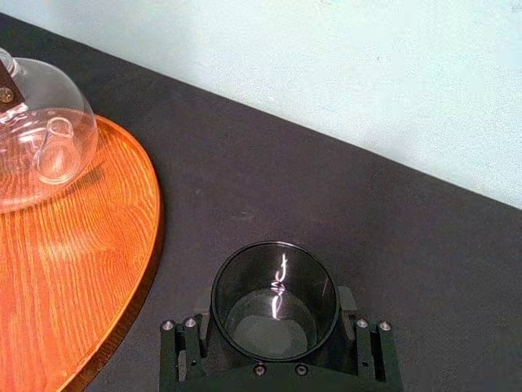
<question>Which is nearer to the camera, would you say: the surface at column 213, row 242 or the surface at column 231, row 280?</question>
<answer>the surface at column 231, row 280</answer>
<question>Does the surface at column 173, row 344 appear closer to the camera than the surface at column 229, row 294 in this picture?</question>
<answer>yep</answer>
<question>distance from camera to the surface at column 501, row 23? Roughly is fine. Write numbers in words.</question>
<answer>two hundred twelve millimetres</answer>
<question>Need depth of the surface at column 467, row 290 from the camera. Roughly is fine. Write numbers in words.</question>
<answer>two hundred twenty-six millimetres</answer>
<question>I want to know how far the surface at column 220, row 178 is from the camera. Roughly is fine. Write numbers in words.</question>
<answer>two hundred ninety-four millimetres</answer>
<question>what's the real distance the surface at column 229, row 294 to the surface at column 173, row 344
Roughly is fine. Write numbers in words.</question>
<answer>fifty-one millimetres</answer>
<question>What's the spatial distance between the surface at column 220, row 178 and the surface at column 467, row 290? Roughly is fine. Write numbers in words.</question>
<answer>two hundred fourteen millimetres</answer>
